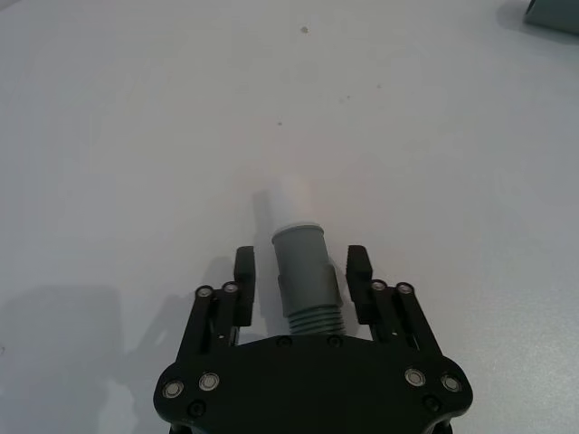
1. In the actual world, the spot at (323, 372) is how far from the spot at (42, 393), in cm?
About 15.9 cm.
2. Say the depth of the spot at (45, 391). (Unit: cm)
About 18.0 cm.
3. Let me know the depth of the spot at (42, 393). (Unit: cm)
About 17.9 cm.
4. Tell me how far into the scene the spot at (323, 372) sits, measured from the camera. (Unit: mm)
About 109 mm.
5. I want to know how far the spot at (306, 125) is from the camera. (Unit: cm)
About 24.6 cm.
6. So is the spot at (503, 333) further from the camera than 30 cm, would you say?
No.
